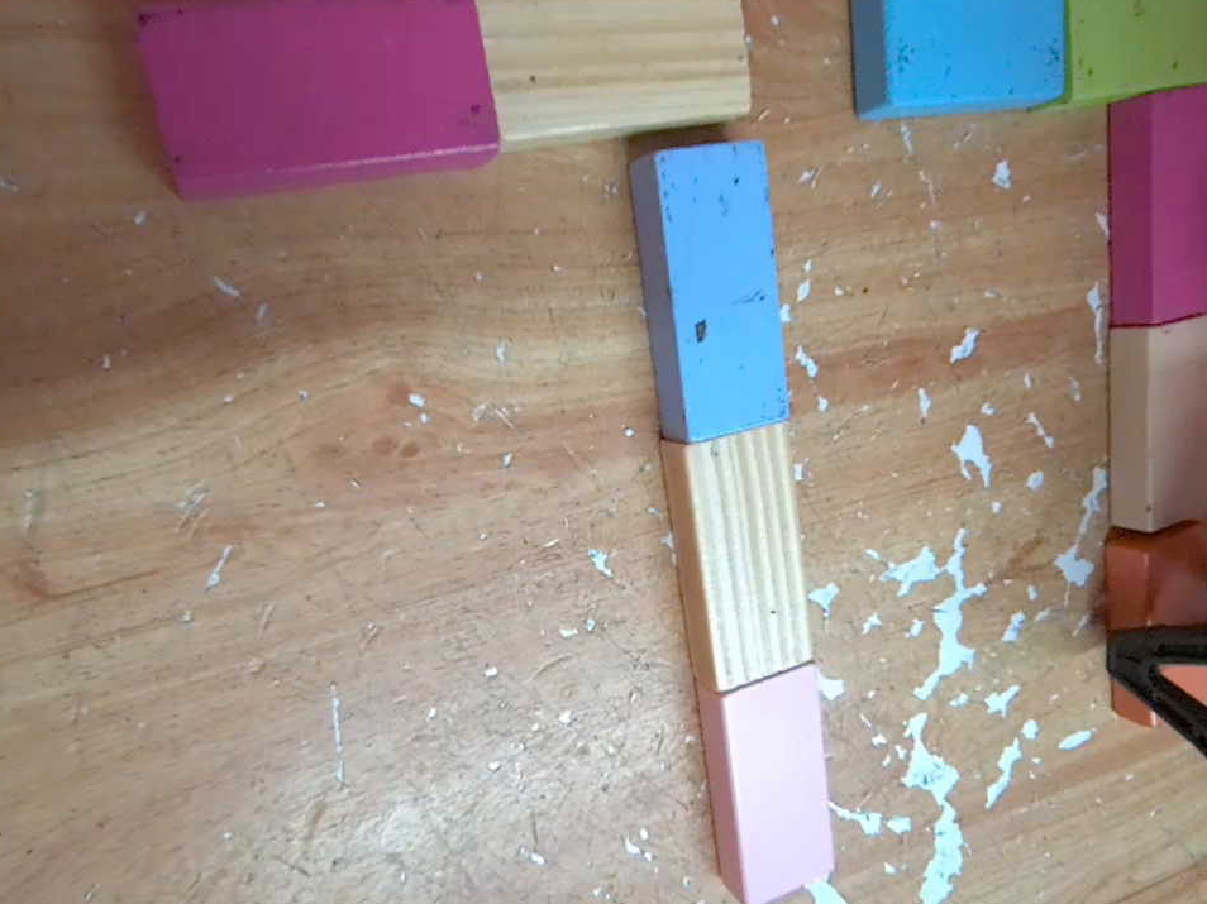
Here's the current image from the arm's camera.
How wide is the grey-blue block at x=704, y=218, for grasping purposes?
approximately 31 millimeters
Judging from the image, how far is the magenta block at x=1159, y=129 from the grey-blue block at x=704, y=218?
approximately 150 millimeters
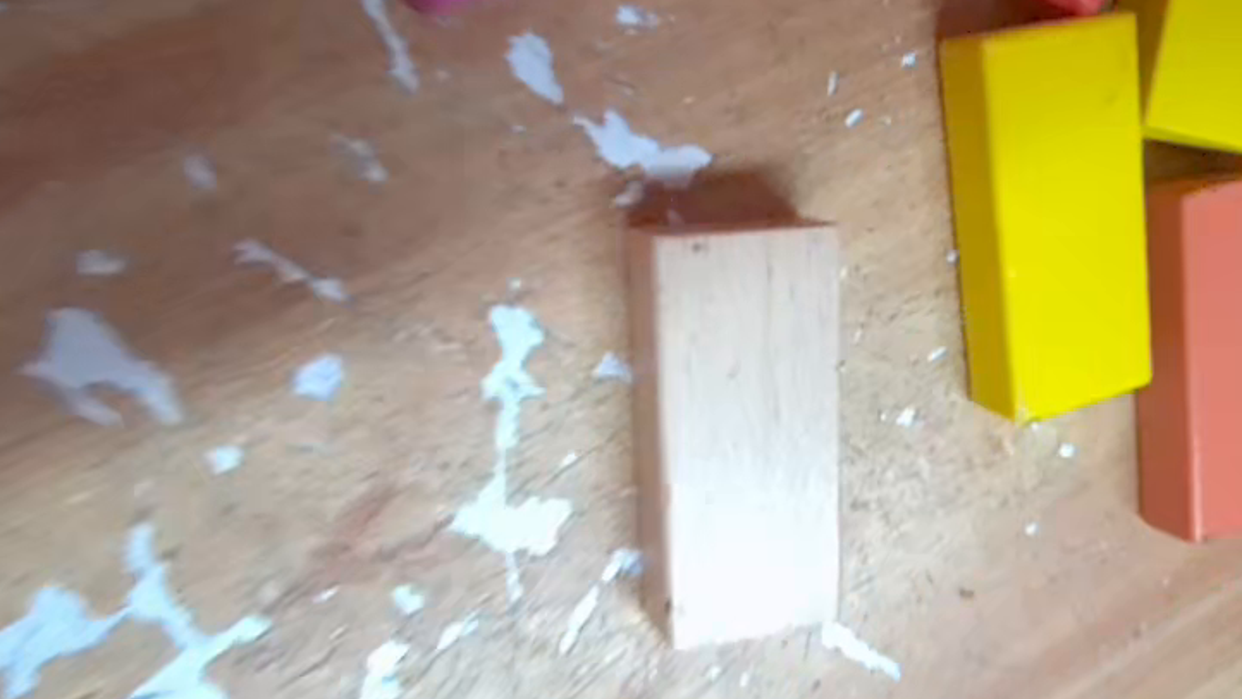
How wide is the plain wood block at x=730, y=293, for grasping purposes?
approximately 31 millimeters
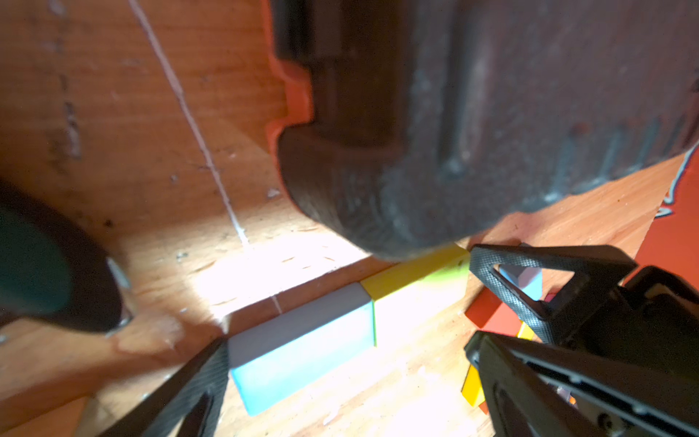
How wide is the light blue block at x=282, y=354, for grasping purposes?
approximately 30 millimeters
